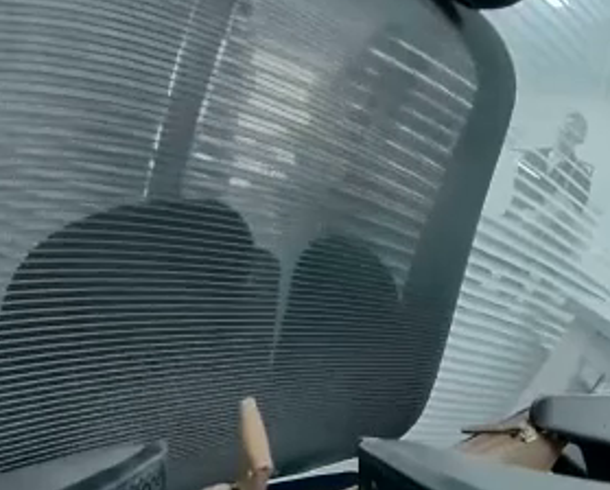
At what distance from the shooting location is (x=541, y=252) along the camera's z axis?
0.462 m

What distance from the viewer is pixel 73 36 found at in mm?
141

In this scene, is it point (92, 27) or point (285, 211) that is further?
point (285, 211)

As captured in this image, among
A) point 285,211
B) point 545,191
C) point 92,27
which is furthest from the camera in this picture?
point 545,191

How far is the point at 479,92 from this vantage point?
0.314 meters

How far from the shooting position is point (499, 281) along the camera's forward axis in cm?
45.8

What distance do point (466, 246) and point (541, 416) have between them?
0.187 m

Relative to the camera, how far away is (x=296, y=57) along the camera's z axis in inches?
8.80

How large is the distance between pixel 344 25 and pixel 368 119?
0.248 feet

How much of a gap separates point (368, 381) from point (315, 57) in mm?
272

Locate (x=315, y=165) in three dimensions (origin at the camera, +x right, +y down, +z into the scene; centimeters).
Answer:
(0.8, -5.9, 24.3)

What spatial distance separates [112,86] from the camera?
15.8 cm

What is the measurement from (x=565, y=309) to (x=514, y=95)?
15.71 inches

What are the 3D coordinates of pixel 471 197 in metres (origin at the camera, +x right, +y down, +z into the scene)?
(0.174, -0.052, 0.334)

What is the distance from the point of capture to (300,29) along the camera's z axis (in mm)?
221

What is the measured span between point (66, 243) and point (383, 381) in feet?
0.931

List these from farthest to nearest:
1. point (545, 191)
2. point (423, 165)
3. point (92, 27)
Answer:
point (545, 191) > point (423, 165) > point (92, 27)

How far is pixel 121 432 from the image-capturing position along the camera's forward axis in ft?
0.601

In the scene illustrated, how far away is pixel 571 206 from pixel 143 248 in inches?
22.84

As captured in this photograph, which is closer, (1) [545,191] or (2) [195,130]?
(2) [195,130]

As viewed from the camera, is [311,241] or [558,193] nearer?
[311,241]

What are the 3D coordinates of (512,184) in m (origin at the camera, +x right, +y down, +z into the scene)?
(0.276, -0.084, 0.409)

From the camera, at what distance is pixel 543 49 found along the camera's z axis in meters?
0.356
